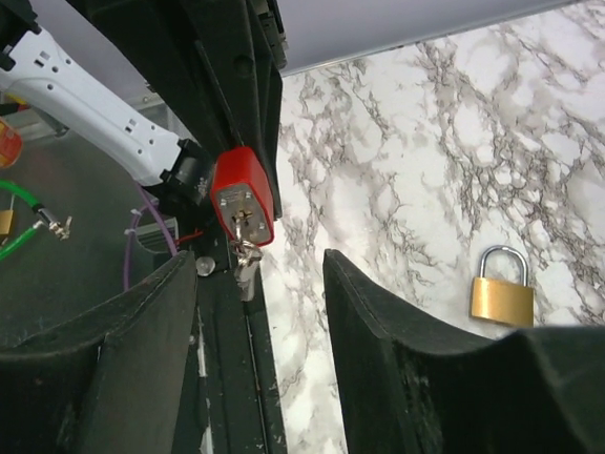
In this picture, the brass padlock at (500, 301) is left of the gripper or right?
right
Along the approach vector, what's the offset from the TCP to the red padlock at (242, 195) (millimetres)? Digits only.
25
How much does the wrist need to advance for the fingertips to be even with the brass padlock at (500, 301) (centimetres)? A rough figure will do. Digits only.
14
